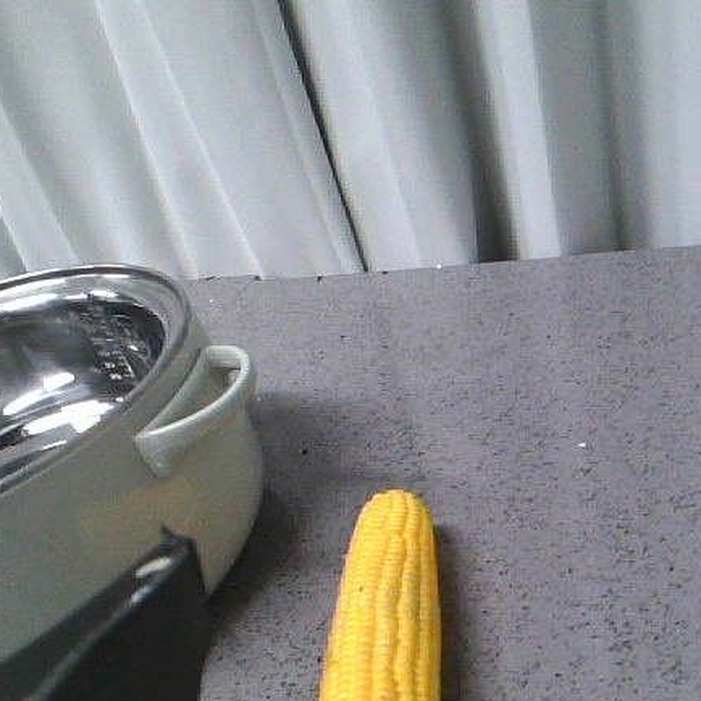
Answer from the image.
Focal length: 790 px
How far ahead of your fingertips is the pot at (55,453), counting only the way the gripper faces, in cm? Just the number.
19.4

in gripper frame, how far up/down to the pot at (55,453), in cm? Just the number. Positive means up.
-7.3

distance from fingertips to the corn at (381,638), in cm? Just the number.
22.0

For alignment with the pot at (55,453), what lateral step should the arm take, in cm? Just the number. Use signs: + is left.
+15.7

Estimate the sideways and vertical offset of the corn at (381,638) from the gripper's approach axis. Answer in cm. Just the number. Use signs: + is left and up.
+2.5, -14.4

